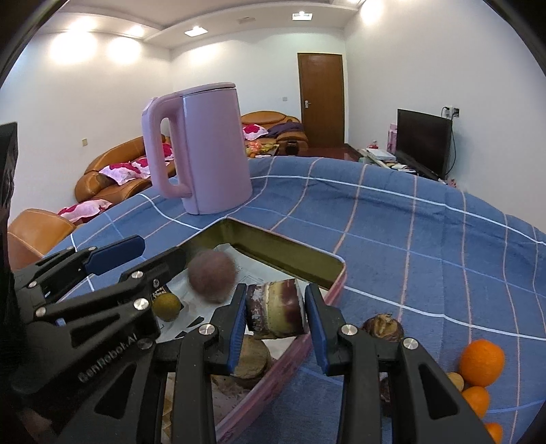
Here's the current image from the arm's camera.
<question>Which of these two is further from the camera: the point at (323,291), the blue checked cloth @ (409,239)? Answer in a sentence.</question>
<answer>Out of the point at (323,291) and the blue checked cloth @ (409,239), the one further from the camera is the blue checked cloth @ (409,239).</answer>
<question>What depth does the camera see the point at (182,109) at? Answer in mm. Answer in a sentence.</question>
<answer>Looking through the camera, the point at (182,109) is about 244 millimeters away.</answer>
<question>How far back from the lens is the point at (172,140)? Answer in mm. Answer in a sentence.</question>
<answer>Measured from the camera, the point at (172,140) is 273 millimeters away.</answer>
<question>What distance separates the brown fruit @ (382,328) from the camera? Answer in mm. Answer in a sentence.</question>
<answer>Along the camera's viewing axis, the brown fruit @ (382,328) is 134 millimeters out.</answer>
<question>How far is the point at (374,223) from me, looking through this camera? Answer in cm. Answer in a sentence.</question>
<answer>Along the camera's viewing axis, the point at (374,223) is 27.2 centimeters out.</answer>
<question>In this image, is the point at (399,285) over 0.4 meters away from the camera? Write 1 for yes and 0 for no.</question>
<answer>0</answer>
